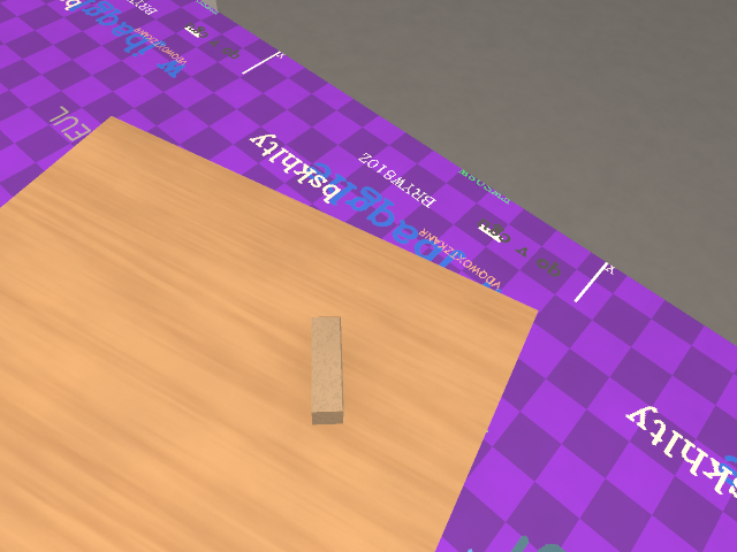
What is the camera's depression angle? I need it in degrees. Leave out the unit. 56
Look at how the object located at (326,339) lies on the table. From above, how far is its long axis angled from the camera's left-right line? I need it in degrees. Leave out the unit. 87
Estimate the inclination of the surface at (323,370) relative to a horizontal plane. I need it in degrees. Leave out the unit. 0
